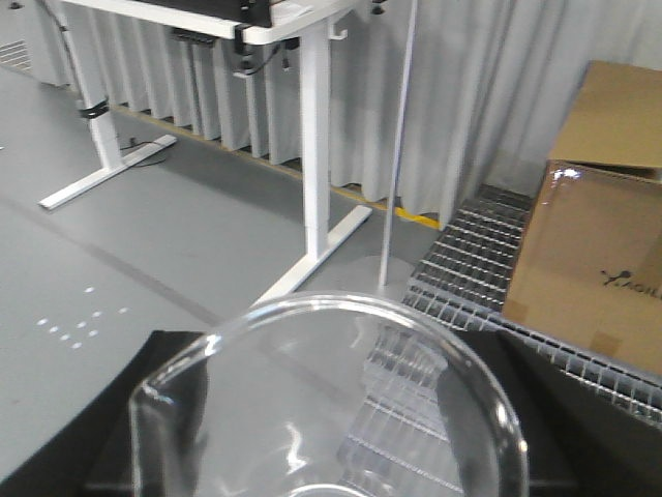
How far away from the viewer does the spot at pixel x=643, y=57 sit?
~56.2 in
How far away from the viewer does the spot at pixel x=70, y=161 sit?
~89.9 in
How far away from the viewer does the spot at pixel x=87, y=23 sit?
~74.3 in
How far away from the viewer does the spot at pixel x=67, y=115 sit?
~103.6 in
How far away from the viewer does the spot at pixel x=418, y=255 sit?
~70.3 in
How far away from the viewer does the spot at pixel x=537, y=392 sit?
~3.8 in
